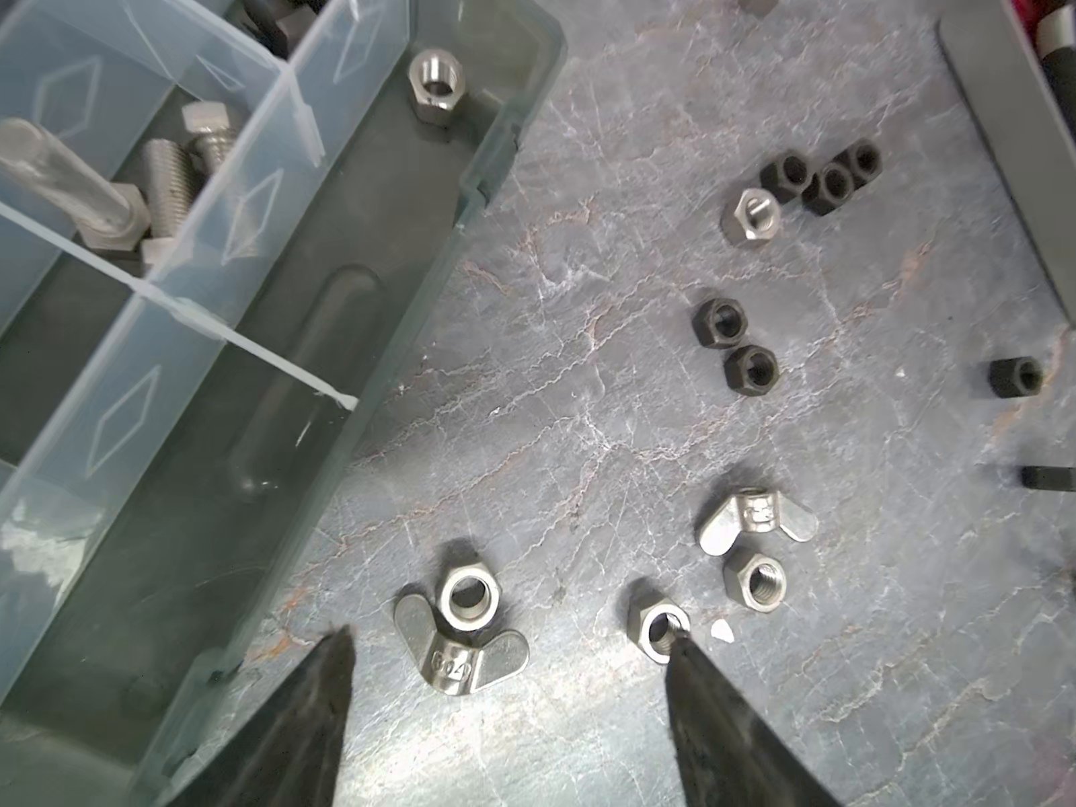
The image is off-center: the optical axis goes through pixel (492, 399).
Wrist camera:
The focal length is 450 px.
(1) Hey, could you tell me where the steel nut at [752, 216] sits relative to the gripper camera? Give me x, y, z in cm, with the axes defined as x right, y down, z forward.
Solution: 12.4, -8.6, 23.0
